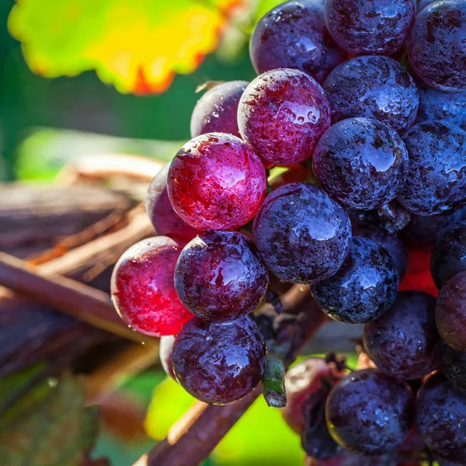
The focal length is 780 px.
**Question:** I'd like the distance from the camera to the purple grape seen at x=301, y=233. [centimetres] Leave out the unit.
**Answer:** 12.4

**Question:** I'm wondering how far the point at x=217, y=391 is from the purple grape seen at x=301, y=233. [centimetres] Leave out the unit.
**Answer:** 3.2

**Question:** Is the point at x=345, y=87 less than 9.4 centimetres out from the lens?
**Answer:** No

